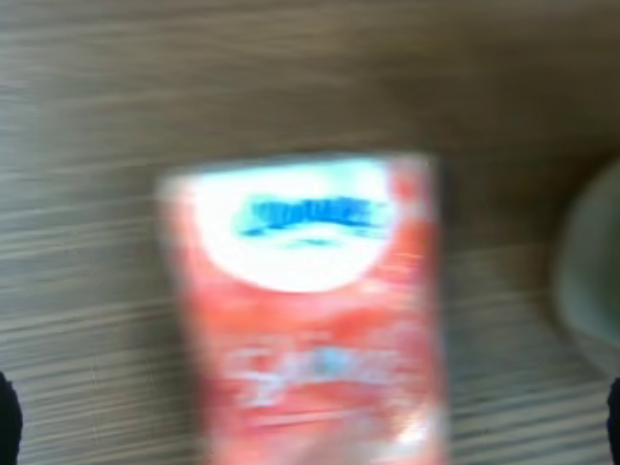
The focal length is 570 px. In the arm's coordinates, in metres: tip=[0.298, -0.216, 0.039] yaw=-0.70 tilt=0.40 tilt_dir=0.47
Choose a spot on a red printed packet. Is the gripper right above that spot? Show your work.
Red printed packet: pixel (301, 235)
Where the gripper would land: (295, 358)
Error right in the picture ≈ 0.001 m
Error up in the picture ≈ 0.025 m
Picture right, in the arm's axes = (cos(yaw), sin(yaw)) = (cos(-0.70), sin(-0.70)) = (0.765, -0.644)
Picture up, in the arm's axes = (-sin(yaw), cos(yaw)) = (0.644, 0.765)
Move = error right × picture right + error up × picture up = 0.001 × (0.765, -0.644) + 0.025 × (0.644, 0.765) = (0.017, 0.018) m
Goal = tip + move = (0.298, -0.216) + (0.017, 0.018) = (0.315, -0.198) m
Length of the move = √(0.017² + 0.018²) = 0.025 m
Lined up (within 0.02 m)? 0.025 ≥ 0.02, so no
